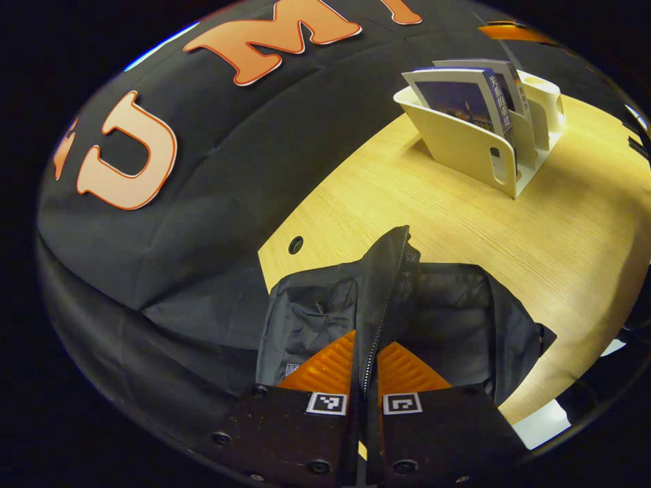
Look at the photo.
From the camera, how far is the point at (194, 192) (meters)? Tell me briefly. The depth of the point at (194, 192) is 0.479 m.
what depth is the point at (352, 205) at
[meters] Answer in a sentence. The photo places the point at (352, 205) at a depth of 0.513 m.
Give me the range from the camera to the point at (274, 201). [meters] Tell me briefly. The point at (274, 201) sits 0.617 m from the camera.
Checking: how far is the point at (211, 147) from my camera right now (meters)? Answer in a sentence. Measured from the camera, the point at (211, 147) is 0.423 m away.
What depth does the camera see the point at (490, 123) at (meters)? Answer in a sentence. The range from the camera to the point at (490, 123) is 0.195 m.
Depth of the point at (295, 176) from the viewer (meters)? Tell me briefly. The depth of the point at (295, 176) is 0.592 m.
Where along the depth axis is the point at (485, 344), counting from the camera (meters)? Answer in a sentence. In camera coordinates, the point at (485, 344) has a depth of 0.170 m.
